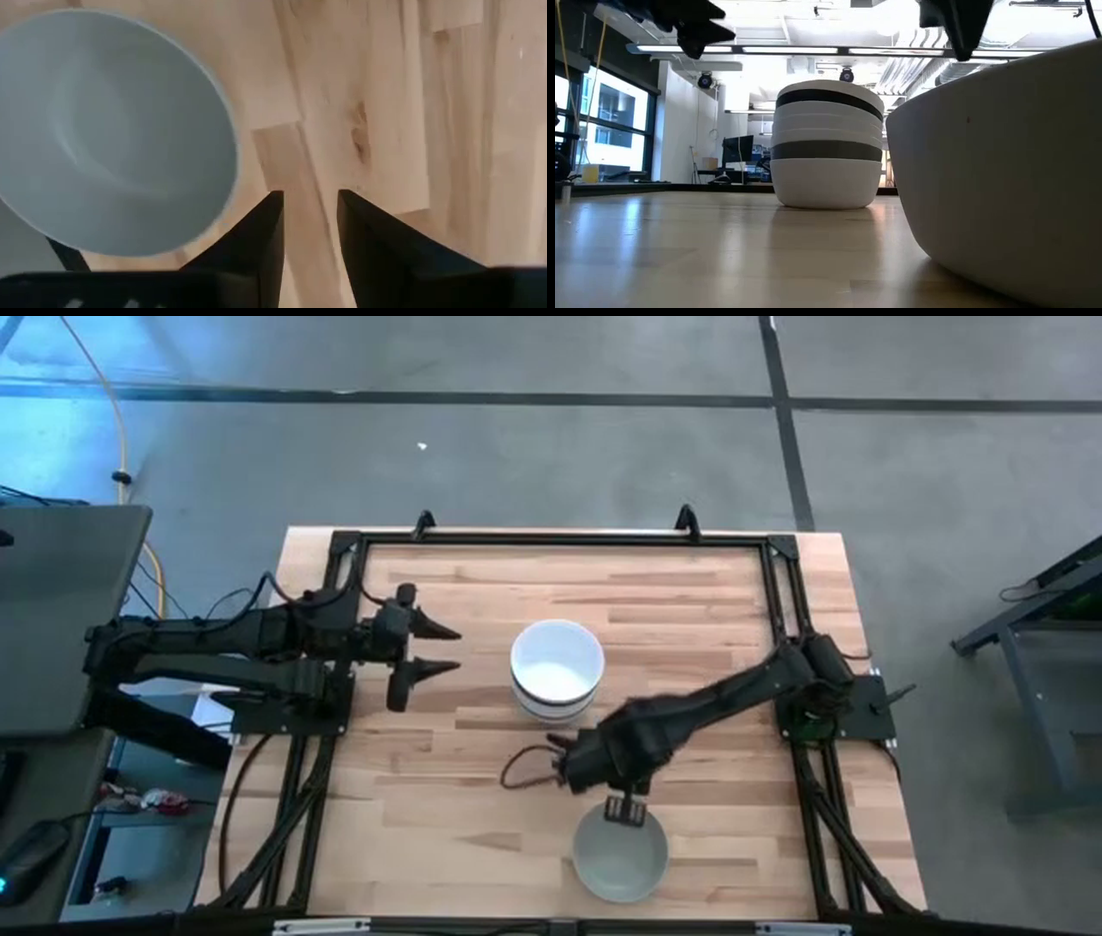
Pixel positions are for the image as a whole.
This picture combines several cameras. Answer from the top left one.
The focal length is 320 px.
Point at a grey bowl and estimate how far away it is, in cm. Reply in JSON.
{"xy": [102, 133], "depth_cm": 24.3}
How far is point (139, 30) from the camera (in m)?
0.216
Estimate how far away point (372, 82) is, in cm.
23.1
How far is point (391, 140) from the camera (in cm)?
24.8
